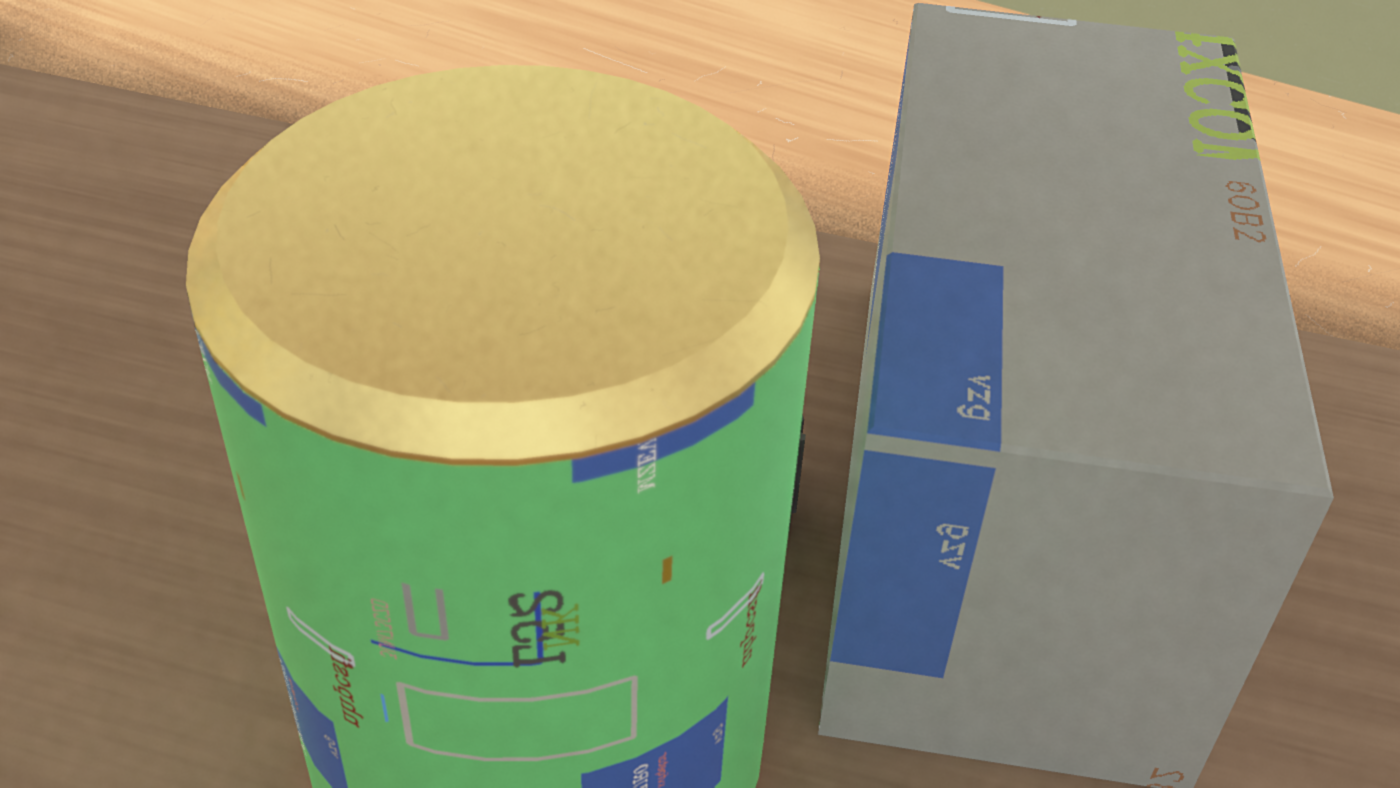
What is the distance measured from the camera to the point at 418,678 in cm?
17.5

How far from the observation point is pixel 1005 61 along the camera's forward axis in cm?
27.5

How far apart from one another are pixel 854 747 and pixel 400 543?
117 millimetres

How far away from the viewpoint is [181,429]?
0.299m

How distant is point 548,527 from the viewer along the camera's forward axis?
156mm

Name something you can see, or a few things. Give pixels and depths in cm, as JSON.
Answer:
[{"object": "box", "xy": [1070, 407], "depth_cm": 20.5}]

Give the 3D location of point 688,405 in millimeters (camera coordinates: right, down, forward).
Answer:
(-1, 1, 154)

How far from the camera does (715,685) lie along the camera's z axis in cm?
19.3

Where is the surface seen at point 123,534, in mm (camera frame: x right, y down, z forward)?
(-109, 27, 277)

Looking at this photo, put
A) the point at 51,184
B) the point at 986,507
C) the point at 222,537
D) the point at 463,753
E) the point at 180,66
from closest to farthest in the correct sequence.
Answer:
the point at 463,753, the point at 986,507, the point at 222,537, the point at 51,184, the point at 180,66

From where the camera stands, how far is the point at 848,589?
22.3 cm

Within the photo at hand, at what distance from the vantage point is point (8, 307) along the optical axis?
324 millimetres

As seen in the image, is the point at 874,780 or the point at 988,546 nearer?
the point at 988,546

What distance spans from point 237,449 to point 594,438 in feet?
0.149

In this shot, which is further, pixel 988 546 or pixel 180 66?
pixel 180 66

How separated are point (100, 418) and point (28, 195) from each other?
3.38 inches

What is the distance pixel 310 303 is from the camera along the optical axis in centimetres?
15.8

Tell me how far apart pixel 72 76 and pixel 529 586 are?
31.6 centimetres
